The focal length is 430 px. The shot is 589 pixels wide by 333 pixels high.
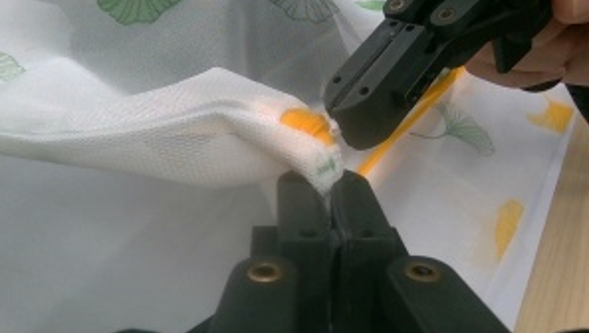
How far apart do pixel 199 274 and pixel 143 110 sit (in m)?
0.092

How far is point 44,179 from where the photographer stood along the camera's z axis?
0.201 m

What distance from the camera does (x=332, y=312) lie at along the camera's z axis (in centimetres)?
8.2

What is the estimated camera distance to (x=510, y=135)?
0.980 feet

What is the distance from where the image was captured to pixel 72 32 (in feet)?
0.847

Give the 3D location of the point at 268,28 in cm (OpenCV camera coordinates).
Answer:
(-1.6, -8.4, 26.4)

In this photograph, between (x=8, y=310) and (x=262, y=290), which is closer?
(x=262, y=290)

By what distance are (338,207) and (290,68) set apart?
7.45 inches

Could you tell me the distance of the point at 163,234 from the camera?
19.4 cm

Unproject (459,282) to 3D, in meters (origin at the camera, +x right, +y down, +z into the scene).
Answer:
(0.026, 0.018, 0.068)

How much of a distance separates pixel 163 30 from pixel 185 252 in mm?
141

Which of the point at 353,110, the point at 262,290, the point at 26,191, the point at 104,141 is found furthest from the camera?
the point at 26,191

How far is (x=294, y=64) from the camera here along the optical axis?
0.880 feet

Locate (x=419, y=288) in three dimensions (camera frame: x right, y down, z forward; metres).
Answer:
(0.019, 0.019, 0.067)

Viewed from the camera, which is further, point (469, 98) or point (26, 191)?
point (469, 98)

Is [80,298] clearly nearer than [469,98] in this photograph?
Yes

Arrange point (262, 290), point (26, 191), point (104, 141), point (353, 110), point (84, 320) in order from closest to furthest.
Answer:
point (262, 290) → point (104, 141) → point (353, 110) → point (84, 320) → point (26, 191)

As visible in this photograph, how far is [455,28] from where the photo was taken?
0.464 ft

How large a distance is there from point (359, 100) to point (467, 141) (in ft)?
0.563

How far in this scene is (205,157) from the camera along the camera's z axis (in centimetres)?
11.5

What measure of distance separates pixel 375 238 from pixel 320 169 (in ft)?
0.094

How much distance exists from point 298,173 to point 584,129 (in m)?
0.334

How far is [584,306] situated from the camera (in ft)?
0.774
